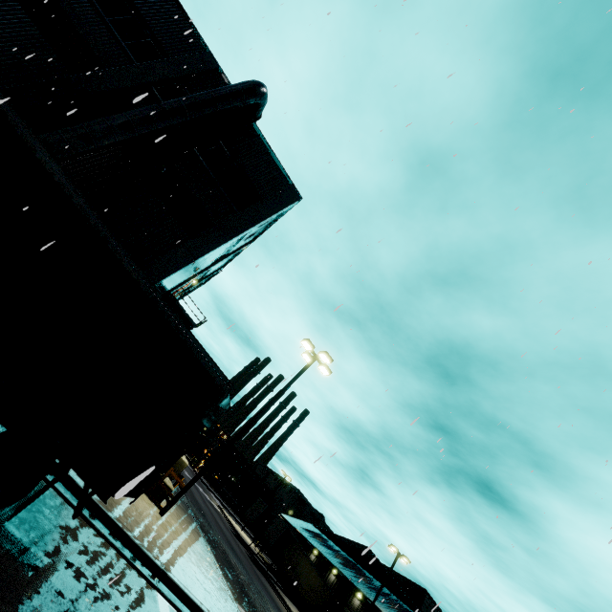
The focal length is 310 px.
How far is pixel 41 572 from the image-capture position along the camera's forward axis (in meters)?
4.84

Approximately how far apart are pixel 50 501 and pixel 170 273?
9127 millimetres

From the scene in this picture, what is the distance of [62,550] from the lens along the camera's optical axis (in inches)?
225

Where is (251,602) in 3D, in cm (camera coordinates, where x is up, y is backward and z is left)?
(-1612, -1661, 293)

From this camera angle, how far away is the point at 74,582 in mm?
5324

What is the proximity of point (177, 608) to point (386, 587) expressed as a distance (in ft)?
134

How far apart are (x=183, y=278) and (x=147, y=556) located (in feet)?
50.0

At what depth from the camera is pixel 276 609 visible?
2222 centimetres

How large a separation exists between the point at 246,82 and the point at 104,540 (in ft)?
61.4

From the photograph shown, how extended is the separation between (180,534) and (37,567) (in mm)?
9690

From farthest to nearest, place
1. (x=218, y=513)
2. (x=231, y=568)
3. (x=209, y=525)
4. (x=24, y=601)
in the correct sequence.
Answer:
(x=218, y=513) > (x=209, y=525) > (x=231, y=568) > (x=24, y=601)

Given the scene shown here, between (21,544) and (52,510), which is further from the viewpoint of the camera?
(52,510)

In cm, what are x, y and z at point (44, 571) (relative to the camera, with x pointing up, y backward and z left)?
(-426, -491, 420)

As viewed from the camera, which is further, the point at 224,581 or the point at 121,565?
the point at 224,581

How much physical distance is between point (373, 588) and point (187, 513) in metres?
29.5

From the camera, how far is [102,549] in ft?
23.1

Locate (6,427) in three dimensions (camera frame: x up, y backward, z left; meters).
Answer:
(-2.83, -7.11, 6.96)

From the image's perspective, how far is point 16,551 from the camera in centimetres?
472

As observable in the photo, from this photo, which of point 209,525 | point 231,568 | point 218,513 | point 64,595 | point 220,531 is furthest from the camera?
point 218,513

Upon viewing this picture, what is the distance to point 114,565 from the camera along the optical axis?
6934 mm

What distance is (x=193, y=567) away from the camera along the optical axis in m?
10.9

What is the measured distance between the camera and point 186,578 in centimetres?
950

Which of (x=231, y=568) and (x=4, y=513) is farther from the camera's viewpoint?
(x=231, y=568)
